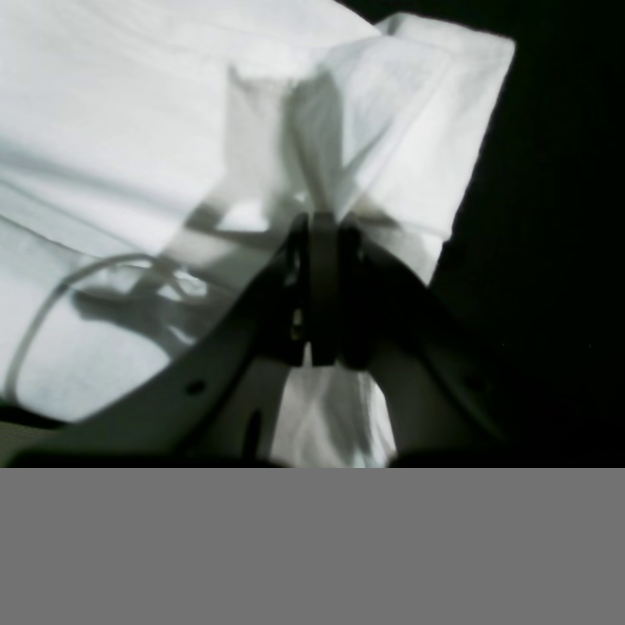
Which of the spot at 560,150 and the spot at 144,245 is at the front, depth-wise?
the spot at 144,245
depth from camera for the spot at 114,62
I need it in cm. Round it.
That's 14 centimetres.
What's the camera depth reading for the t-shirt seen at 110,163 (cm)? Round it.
13 centimetres.
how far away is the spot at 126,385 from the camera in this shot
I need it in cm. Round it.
That's 14 centimetres.
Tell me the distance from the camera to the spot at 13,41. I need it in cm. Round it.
Maybe 13 centimetres.
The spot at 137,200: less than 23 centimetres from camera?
yes
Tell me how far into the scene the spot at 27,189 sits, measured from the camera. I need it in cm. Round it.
The camera is 13 centimetres from the spot at 27,189.
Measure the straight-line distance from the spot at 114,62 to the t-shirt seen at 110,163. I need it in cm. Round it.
Straight line: 4 centimetres.
